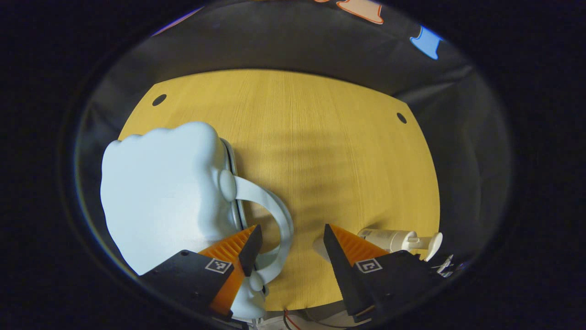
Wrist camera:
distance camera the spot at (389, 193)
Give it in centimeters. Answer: 30.0 centimeters.
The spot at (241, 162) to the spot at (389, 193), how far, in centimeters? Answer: 34.5 centimeters.
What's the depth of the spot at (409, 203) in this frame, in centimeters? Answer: 30.9 centimeters.
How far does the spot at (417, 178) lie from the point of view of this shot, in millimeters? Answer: 348 millimeters.
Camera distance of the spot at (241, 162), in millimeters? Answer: 253 millimeters.
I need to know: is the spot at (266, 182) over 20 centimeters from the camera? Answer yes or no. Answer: Yes.
